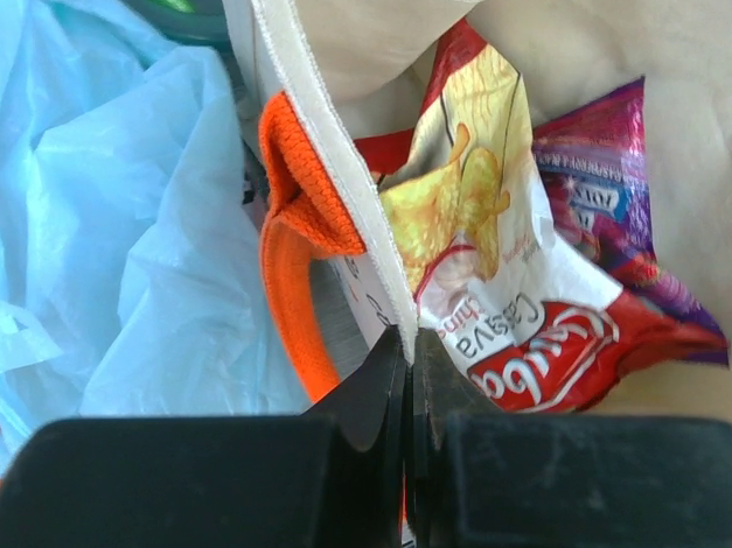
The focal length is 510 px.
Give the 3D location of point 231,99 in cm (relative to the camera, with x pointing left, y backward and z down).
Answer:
(5.8, -22.9, -7.7)

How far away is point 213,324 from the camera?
0.215 metres

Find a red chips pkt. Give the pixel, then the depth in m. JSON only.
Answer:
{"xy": [511, 344], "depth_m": 0.292}

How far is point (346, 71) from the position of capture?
0.767ft

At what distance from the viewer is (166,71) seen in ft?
0.719

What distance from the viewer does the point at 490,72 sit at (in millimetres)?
267

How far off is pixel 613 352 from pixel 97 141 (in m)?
0.256

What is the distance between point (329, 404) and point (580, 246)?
0.713 ft

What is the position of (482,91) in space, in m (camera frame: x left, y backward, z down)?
(-0.064, -0.269, -0.100)

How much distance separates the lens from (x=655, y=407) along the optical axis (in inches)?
10.53

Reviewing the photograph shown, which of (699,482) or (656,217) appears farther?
(656,217)

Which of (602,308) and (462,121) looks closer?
(602,308)

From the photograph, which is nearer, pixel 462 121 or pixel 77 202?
pixel 77 202

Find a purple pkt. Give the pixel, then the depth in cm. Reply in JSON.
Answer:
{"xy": [612, 208], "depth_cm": 24.9}

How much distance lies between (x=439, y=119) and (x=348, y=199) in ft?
0.566

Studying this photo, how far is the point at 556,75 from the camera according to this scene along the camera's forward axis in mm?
261

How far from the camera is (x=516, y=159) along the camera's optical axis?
27.0 centimetres

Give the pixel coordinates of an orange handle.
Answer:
(299, 232)

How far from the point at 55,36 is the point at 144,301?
4.37 inches

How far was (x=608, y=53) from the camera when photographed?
0.245 meters
